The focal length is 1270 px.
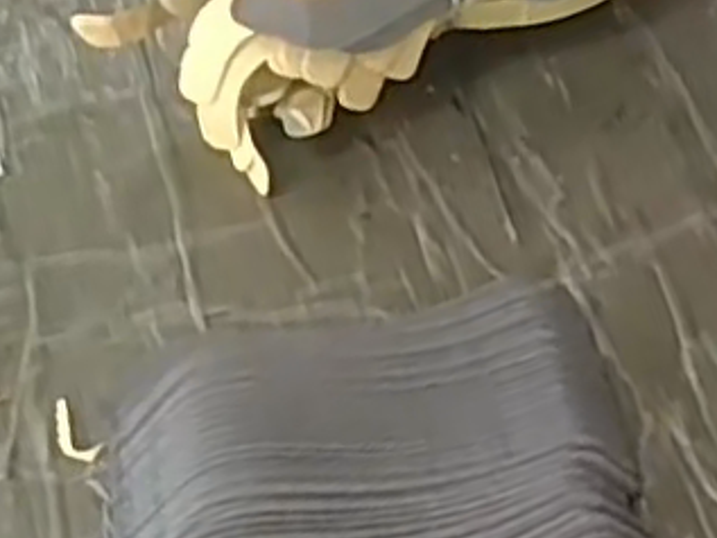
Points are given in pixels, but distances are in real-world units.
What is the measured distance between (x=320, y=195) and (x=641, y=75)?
14.1 cm

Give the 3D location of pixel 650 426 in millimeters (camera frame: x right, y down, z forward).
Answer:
(99, 53, 430)

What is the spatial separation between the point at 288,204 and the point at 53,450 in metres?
0.13

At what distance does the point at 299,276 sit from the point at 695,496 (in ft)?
0.53

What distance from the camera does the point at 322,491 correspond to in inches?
15.80

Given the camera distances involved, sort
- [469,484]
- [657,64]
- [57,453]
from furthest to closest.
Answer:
[657,64] > [57,453] > [469,484]

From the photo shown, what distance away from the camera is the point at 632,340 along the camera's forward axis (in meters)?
0.45

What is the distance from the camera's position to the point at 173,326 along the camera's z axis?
469 mm

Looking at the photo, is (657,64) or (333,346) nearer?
(333,346)

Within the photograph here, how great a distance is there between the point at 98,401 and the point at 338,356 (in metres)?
0.09

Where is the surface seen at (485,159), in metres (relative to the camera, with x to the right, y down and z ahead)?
(0.050, -0.043, 0.499)

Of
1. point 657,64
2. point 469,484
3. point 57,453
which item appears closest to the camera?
point 469,484

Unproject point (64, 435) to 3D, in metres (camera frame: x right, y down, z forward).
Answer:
(-0.103, 0.058, 0.448)

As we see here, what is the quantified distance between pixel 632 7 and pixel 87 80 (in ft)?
0.76

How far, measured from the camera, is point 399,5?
1.574 feet

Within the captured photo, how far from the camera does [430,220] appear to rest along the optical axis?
19.13 inches

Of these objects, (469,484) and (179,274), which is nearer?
(469,484)

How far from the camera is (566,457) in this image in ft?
1.32

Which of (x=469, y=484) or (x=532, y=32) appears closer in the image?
(x=469, y=484)

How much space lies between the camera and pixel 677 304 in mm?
456

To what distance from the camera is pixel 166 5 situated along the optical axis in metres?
0.49

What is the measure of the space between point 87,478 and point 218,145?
5.52 inches

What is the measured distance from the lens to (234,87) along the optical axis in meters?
0.48
